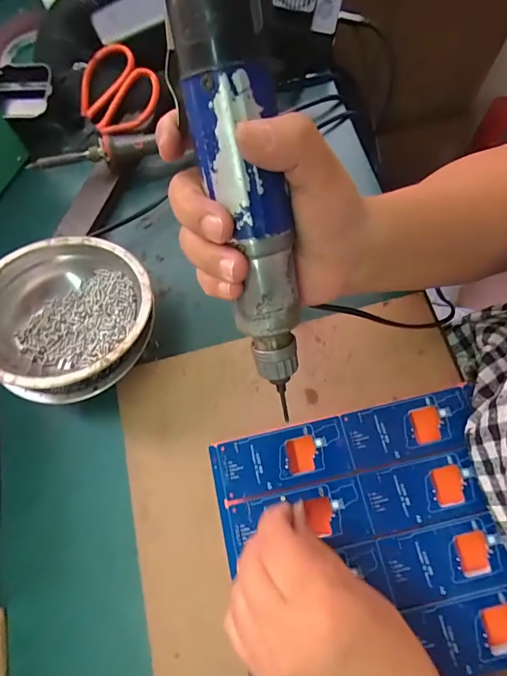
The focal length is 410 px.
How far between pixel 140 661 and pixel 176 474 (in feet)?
0.416

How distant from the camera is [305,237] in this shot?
0.205 metres

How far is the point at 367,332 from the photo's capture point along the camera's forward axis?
32.1 centimetres

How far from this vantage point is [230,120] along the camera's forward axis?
6.55 inches

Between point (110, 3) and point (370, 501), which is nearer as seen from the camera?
point (370, 501)

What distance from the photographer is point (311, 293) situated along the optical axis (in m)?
0.229

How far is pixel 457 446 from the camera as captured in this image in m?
0.277

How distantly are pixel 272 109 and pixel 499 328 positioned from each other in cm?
24.8

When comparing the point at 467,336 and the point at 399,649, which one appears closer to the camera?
the point at 399,649

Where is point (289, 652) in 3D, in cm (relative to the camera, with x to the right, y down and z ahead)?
(1.6, 13.7, 18.1)

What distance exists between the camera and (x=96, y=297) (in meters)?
0.329

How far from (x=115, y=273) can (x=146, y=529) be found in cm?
19.5

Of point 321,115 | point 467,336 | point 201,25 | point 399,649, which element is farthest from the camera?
point 321,115

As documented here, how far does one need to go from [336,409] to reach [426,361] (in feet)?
0.265

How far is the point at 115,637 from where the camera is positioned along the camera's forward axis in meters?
0.295

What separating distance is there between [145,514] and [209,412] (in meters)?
0.086

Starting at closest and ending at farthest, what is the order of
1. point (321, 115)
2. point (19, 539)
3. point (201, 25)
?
point (201, 25) → point (19, 539) → point (321, 115)

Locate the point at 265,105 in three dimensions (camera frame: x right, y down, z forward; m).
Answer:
(0.005, -0.098, 0.169)

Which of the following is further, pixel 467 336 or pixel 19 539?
pixel 467 336

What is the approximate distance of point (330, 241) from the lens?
0.673 feet

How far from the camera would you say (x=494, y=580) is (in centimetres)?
25.3

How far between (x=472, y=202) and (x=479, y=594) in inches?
9.85

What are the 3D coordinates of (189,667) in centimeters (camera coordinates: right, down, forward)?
(-4.1, 21.0, 26.6)
